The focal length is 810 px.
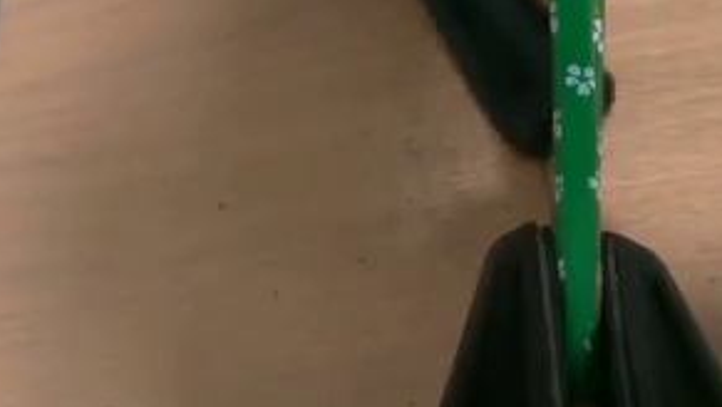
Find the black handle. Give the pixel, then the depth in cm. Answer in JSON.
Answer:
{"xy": [442, 6], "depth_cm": 15.9}

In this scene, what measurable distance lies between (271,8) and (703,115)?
0.289 ft

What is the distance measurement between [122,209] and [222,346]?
0.111 feet

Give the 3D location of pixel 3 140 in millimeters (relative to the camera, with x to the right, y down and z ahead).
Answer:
(-70, -12, 180)

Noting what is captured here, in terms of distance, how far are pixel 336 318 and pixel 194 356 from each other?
28 millimetres

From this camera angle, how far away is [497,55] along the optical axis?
0.497 feet

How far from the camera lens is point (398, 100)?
0.531 feet

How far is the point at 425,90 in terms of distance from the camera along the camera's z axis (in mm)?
161

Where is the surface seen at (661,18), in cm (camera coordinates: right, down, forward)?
(5.8, -3.6, 15.4)

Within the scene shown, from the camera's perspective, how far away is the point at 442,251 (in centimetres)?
15.1

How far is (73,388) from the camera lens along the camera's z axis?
16.3 centimetres

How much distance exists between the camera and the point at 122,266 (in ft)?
0.55

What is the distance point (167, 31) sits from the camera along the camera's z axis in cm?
17.7

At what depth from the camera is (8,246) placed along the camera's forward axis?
172mm

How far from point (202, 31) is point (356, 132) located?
39 mm

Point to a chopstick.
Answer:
(574, 130)
